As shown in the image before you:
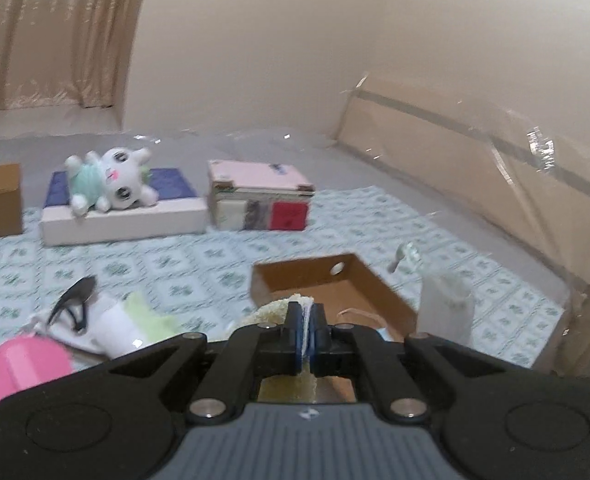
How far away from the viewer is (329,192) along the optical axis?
1.154m

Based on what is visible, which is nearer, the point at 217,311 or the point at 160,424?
the point at 160,424

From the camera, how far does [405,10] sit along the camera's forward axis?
1.530 metres

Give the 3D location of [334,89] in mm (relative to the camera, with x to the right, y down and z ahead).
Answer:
(219, -848, 1796)

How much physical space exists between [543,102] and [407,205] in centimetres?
75.0

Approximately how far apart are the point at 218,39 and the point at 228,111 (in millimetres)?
354

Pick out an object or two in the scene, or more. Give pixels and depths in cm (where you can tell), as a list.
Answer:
- yellow cloth (272, 310)
- plastic-wrapped headboard (501, 174): 121.2 cm
- flat white box (125, 220): 61.5 cm
- plush bunny (111, 183): 58.4 cm

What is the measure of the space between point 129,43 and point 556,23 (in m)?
1.857

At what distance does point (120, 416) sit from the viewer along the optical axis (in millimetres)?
55

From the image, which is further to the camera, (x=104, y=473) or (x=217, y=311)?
(x=217, y=311)

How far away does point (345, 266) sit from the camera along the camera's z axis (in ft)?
2.168

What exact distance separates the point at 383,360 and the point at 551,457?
0.050 metres

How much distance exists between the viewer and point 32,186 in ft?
2.346

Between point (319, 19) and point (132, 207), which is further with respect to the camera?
point (319, 19)

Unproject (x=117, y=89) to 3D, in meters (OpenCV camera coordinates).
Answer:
(-0.946, -0.777, 1.516)

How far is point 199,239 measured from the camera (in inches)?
27.38

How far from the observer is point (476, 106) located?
1.283 metres

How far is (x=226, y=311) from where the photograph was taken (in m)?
0.534
